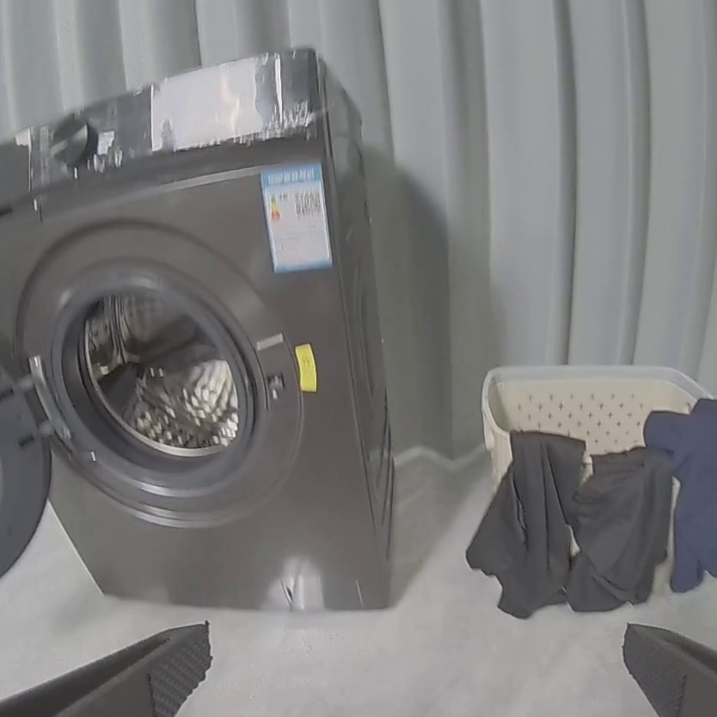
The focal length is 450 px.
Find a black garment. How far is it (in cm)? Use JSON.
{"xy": [523, 541], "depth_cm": 60.5}
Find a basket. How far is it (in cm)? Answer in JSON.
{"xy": [597, 403], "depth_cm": 82.2}
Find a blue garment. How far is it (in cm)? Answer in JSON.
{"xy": [712, 458], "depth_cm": 54.7}
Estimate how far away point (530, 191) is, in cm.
88.4
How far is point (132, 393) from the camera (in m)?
0.844
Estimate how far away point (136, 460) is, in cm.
64.1
